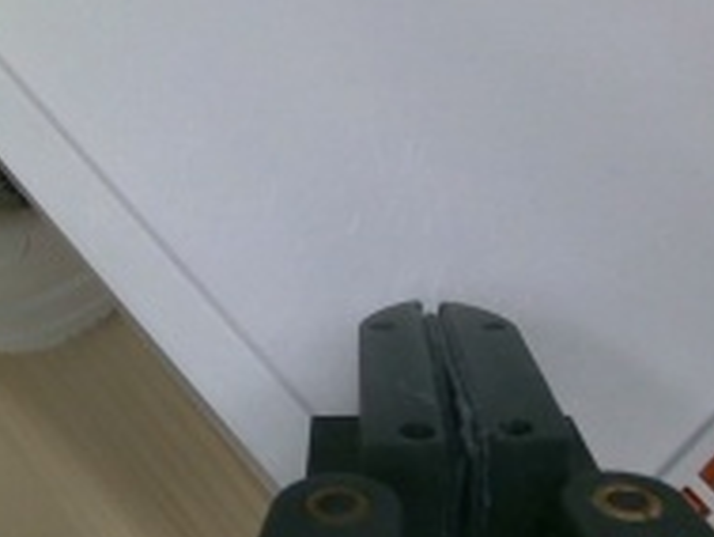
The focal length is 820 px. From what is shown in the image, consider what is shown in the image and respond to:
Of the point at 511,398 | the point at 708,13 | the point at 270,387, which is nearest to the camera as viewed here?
the point at 511,398

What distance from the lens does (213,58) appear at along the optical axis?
131mm

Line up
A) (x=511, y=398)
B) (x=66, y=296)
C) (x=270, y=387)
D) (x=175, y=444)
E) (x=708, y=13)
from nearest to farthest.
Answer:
(x=511, y=398)
(x=270, y=387)
(x=708, y=13)
(x=66, y=296)
(x=175, y=444)

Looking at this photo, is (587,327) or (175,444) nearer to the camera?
(587,327)

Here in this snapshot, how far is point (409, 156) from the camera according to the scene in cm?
12.6

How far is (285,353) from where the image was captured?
114mm

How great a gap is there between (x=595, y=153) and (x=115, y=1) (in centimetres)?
7.9

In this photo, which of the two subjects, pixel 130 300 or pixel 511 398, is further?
pixel 130 300

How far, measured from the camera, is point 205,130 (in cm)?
12.7

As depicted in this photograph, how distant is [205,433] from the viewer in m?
0.279

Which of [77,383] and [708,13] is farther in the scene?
[77,383]

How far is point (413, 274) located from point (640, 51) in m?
0.053

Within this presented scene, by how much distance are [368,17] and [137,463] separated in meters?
0.191

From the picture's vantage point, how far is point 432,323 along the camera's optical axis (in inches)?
3.82

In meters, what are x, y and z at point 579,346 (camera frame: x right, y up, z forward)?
(0.032, -0.011, 0.116)

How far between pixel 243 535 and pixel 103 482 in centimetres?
5.1

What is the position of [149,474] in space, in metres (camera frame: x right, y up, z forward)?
(-0.070, -0.070, 0.273)

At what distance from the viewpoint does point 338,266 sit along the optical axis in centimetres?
11.9

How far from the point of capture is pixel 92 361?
11.28 inches

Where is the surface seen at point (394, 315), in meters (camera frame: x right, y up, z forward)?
(0.005, -0.006, 0.098)

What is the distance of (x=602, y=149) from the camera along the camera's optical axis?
0.127 metres

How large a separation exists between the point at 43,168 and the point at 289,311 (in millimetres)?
43
